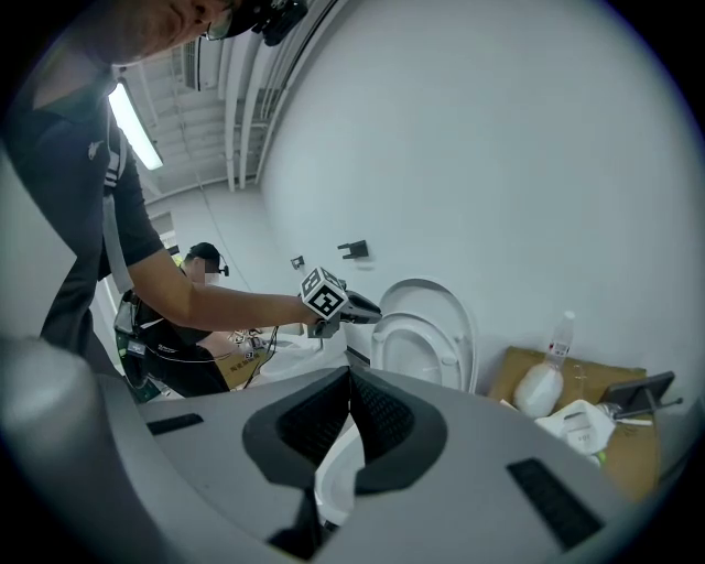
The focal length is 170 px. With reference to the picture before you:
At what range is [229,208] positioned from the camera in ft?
6.790

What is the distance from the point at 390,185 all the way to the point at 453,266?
0.434 meters

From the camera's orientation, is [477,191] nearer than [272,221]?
Yes

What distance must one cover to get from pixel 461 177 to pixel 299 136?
127.1 cm

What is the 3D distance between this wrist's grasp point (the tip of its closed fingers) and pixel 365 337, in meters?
1.277

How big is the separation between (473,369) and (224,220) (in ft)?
9.983

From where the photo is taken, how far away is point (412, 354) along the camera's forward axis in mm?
551

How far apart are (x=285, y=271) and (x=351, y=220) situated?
1808mm

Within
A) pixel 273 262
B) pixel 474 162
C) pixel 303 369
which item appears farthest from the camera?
pixel 273 262

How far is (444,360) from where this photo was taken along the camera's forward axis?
383 millimetres

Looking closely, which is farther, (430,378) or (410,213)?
(410,213)

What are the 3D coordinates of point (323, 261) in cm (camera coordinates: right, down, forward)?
(-24.4, -19.9, 140.8)

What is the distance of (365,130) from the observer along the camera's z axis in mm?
619

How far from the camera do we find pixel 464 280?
561 mm

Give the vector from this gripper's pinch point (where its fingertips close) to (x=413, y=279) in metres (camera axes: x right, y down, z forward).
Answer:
(0.190, -0.070, 0.368)

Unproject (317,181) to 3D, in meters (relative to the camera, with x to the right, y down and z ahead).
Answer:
(-0.241, -0.736, 1.059)

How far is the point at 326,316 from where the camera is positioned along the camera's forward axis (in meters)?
0.335

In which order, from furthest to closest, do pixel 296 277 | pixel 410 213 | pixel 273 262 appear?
pixel 273 262
pixel 296 277
pixel 410 213

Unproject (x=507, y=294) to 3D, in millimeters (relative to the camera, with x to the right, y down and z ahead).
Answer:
(526, 33, 442)

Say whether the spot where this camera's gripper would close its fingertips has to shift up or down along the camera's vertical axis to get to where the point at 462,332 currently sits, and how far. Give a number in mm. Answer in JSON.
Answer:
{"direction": "down", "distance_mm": 80}

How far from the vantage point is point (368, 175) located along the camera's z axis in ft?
2.383

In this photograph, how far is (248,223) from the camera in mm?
2248

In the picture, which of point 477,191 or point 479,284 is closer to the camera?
point 477,191

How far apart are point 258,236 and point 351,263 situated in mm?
2018

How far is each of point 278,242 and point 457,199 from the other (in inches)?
92.72

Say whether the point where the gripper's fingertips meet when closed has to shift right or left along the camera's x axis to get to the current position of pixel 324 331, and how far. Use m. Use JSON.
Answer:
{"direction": "left", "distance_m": 0.057}

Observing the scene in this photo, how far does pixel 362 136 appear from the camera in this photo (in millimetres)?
644
